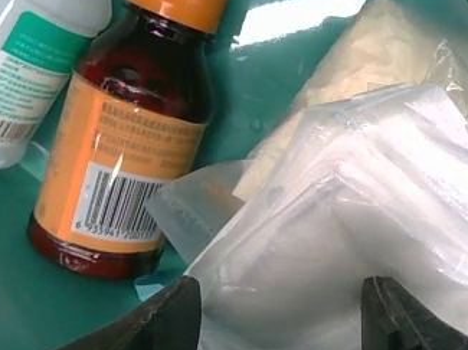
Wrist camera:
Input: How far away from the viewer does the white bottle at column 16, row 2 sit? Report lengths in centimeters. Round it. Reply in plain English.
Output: Close to 15 cm.
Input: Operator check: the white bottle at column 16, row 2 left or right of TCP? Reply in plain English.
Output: Pretty sure it's left.
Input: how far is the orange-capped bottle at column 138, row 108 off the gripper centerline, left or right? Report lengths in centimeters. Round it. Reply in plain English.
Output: Just about 4 cm to the left.
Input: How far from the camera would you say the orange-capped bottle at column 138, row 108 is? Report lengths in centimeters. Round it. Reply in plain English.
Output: That's 16 cm.
